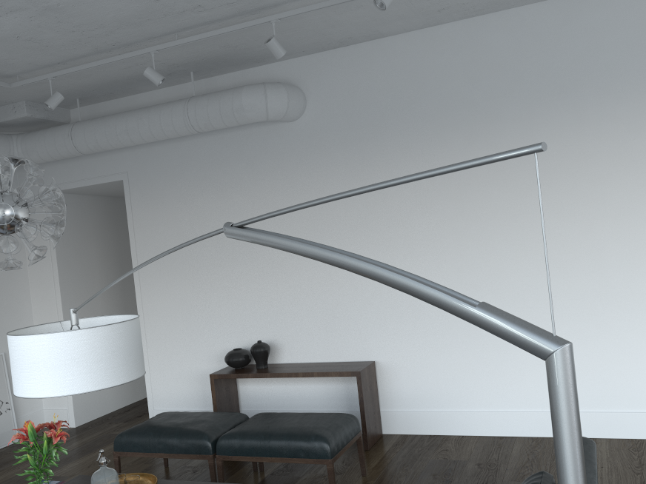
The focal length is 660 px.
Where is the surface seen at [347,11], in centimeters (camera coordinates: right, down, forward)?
(17, -161, 460)

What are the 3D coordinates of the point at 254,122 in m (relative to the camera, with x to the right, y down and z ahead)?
(-0.57, -1.00, 5.49)

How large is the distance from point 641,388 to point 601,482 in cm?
99

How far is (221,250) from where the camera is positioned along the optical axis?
19.5 ft

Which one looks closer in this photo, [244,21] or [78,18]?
[78,18]

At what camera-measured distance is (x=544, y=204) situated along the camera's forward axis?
4.92 meters

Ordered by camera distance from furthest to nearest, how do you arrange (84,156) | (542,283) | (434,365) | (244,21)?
(84,156) > (434,365) > (542,283) > (244,21)

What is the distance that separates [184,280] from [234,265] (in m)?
0.55

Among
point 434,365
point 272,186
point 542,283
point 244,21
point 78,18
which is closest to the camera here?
point 78,18

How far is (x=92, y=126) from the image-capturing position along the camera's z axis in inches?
232

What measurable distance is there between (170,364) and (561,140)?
13.0 ft

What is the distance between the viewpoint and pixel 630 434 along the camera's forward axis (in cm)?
476

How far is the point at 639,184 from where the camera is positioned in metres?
4.68

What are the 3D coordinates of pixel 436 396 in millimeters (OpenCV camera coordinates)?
(912, 1240, 5284)

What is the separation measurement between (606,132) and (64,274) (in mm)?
5249

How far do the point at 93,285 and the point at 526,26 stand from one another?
16.6 feet

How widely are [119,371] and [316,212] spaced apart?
3.60m

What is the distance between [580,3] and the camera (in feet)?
15.7

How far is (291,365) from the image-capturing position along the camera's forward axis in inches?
219

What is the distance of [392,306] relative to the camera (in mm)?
5386

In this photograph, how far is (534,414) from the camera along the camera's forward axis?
16.4ft

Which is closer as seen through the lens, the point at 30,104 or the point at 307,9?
the point at 307,9

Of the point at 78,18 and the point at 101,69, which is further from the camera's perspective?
the point at 101,69
